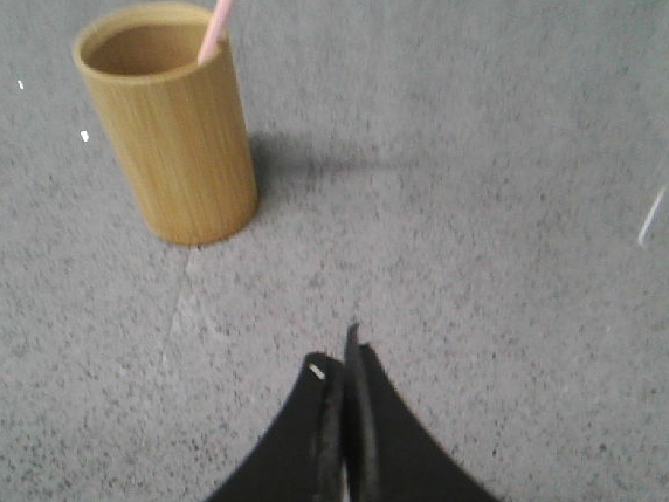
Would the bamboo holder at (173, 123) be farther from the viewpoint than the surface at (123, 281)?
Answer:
no
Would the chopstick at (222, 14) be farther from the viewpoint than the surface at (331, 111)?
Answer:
no
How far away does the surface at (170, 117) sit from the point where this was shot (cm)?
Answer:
30 cm
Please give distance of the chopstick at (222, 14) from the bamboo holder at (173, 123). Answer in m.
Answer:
0.06 m
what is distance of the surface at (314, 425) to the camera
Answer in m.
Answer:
0.09 m
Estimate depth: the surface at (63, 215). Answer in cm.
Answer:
41 cm
